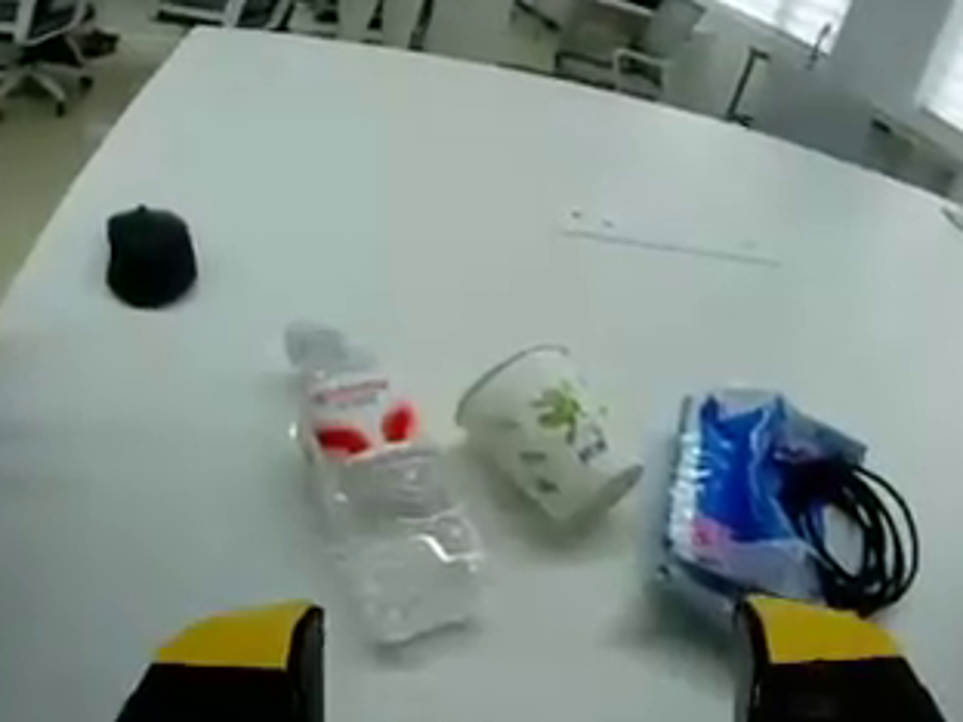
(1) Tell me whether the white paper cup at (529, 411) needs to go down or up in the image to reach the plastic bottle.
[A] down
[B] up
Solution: A
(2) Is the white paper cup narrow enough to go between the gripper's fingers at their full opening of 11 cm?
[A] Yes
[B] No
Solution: A
